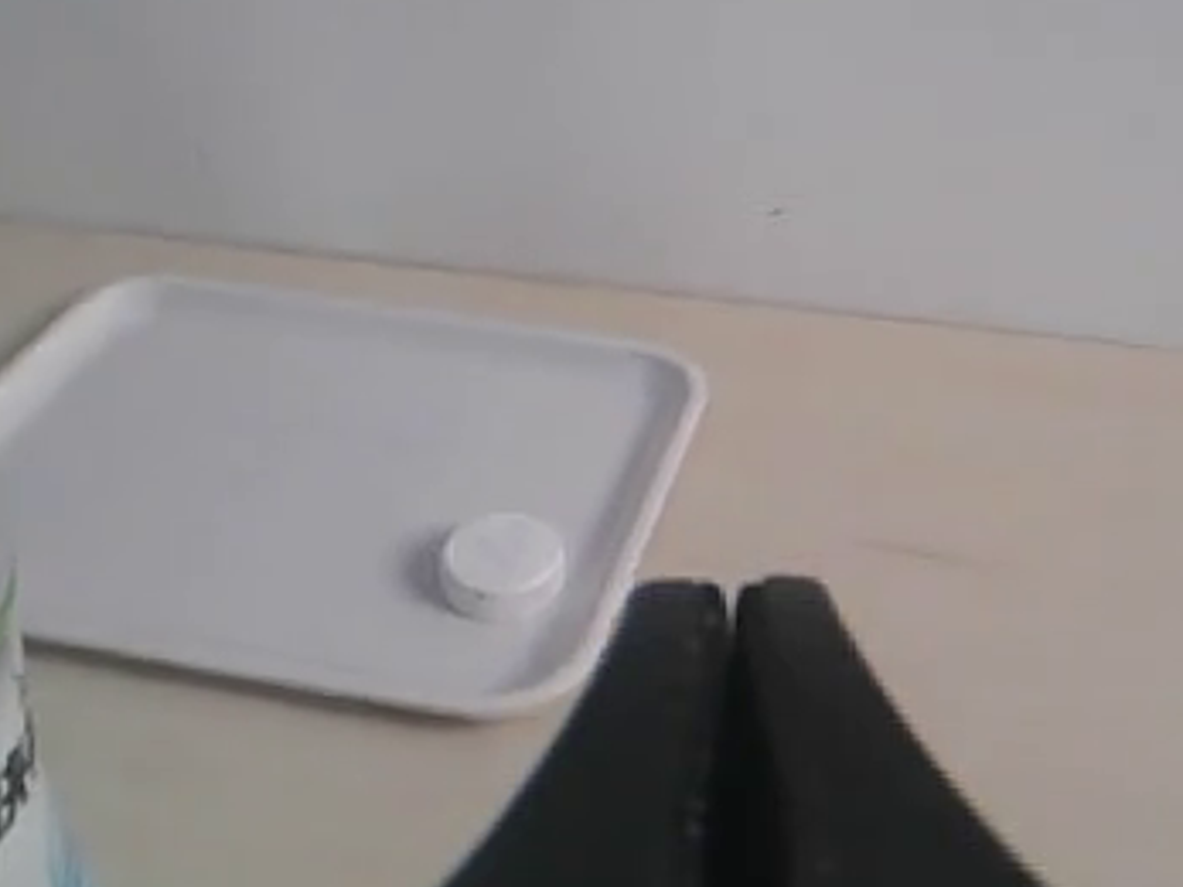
The spot occupied by the round white bottle cap at (502, 561) is where the white tray at (236, 472) needs to end up; what move in the camera's left/right, up/down and forward/back directions gets it there?
a: left: 4.0 in / down: 0.8 in / back: 2.2 in
b: right: 4.0 in / down: 0.8 in / back: 2.2 in
c: right: 4.0 in / up: 0.8 in / back: 2.2 in
d: left: 4.0 in / up: 0.8 in / back: 2.2 in
Answer: b
if the fingers only open to 1 in, is the round white bottle cap at (502, 561) too wide for them?
a: Yes
b: No
Answer: a
